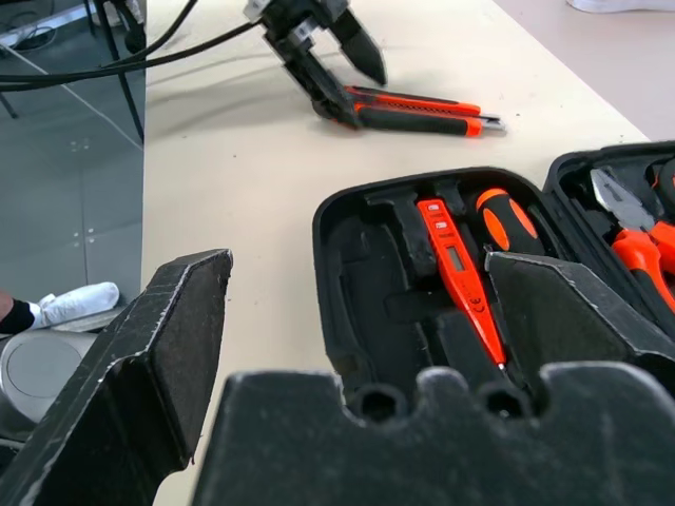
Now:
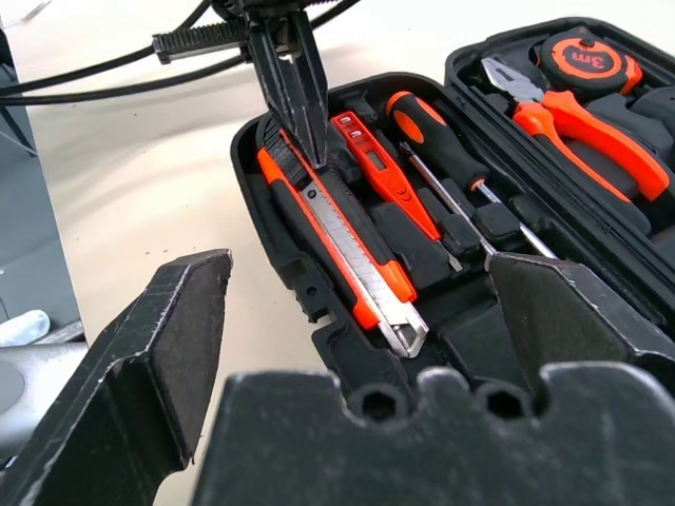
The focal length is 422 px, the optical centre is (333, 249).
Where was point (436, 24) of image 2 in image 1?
[548, 116]
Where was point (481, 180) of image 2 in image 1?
hidden
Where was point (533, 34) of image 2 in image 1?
[654, 151]
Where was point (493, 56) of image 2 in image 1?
[604, 168]
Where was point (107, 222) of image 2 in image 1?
hidden
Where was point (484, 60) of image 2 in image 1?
[594, 172]
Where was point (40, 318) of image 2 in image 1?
[112, 291]
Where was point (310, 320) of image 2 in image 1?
hidden
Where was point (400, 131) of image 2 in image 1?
[486, 232]
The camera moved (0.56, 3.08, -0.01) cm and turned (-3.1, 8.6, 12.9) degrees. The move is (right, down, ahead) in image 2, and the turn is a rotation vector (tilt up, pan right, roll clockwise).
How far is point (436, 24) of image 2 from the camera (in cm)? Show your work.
In image 1: (548, 116)
Lens distortion: small
With the camera's turn undone = (548, 116) rotated by (3.1, -8.6, -12.9) degrees = (442, 62)
Parallax in y = 62 - 24 = 38 px
Pixels from centre = 62 - 249 = -187 px
Depth = (focal length * move down - pixels from centre * move ahead) / parallax = (422 * 3.08 - (-187) * (-0.01)) / 38 = (1299.76 - 1.87) / 38 = 1297.89 / 38 = 34.2 cm
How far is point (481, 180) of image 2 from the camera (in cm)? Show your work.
In image 1: hidden, so can't triangulate
Depth: about 22.3 cm
